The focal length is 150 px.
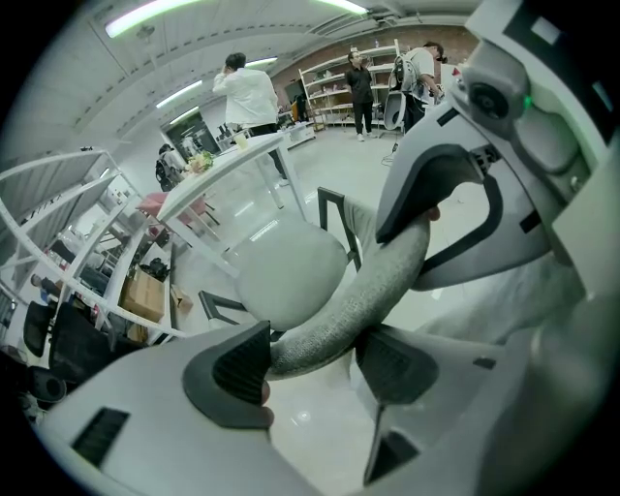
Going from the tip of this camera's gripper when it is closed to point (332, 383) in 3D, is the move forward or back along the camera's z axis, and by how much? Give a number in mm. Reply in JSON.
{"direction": "forward", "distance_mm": 513}

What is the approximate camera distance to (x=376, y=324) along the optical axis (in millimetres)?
95

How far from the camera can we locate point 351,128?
125.93 inches

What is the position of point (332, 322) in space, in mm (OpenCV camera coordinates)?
(15, 51, 94)

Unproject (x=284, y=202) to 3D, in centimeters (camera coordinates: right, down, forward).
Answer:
(-32.1, -54.3, 165.8)

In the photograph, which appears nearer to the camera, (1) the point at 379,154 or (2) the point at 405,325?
(2) the point at 405,325

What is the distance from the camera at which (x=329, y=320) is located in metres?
0.096

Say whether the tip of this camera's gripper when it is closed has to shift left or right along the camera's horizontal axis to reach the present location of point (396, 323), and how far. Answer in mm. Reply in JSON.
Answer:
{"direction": "right", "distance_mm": 475}

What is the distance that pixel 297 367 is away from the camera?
8.3cm

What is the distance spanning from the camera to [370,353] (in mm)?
83

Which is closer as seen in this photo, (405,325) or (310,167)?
(405,325)

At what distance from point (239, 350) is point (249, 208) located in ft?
6.568

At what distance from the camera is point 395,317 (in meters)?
0.729

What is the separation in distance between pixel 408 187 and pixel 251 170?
343.3 cm

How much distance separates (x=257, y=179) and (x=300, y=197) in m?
1.780

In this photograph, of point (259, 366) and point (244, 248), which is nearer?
point (259, 366)

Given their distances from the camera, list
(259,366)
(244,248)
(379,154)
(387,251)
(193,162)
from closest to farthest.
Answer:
(259,366) < (387,251) < (193,162) < (244,248) < (379,154)

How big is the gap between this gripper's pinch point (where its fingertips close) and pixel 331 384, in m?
0.858

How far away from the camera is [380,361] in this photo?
0.070m

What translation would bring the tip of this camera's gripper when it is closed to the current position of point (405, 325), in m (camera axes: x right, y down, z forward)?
(0.522, 0.377, 0.578)

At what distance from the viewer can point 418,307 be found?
0.717m

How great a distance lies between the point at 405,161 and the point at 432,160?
2.0cm

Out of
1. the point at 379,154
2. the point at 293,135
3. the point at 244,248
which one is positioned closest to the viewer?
the point at 244,248

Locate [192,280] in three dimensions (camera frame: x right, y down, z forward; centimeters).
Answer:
(-128.8, 34.1, 130.5)

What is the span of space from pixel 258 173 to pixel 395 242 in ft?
9.957

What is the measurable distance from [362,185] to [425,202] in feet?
5.342

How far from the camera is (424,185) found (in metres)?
0.086
